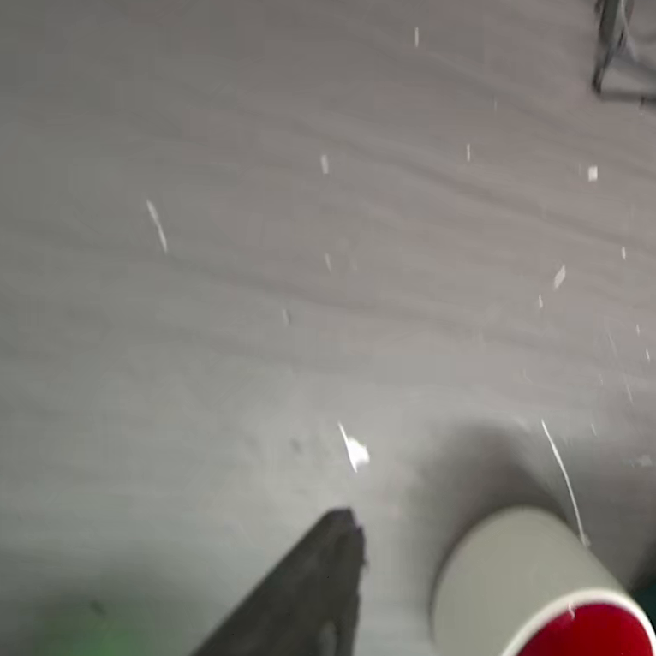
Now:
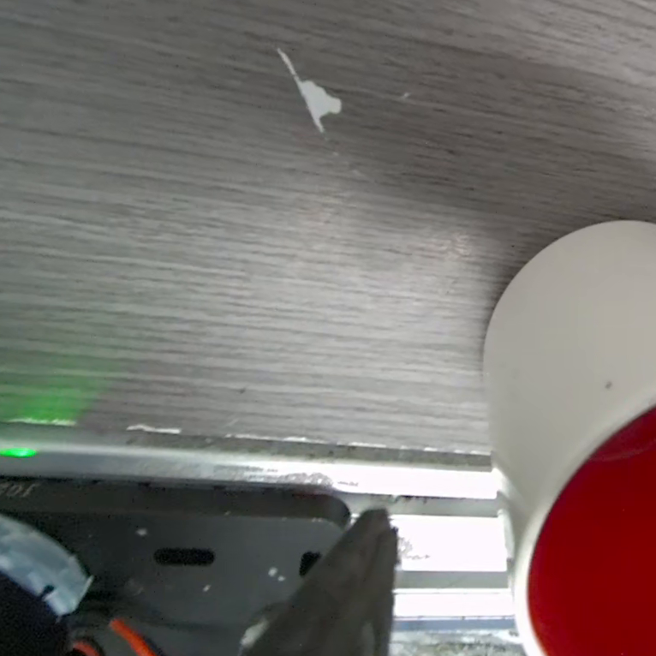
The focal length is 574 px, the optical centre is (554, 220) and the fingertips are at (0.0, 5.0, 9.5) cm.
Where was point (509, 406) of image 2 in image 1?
[455, 637]
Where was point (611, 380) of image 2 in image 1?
[512, 612]
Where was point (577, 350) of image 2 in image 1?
[491, 595]
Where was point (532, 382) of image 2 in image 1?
[468, 619]
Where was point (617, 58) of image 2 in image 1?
[517, 418]
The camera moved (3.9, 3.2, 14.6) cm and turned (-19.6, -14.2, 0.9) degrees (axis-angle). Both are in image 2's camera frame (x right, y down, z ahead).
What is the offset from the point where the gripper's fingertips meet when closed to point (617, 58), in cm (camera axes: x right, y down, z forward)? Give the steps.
In image 1: (517, 418)
Lens distortion: small, but non-square pixels can throw off triangulation
Depth by eye ~ 15.4 cm
Right of the camera ~ 1.7 cm
Down from the camera ~ -4.1 cm
Offset = (right, down, depth) - fingertips = (1.7, -4.1, 15.4) - (0.0, 5.0, 9.5) = (1.7, -9.1, 5.9) cm
Between the fingers? no
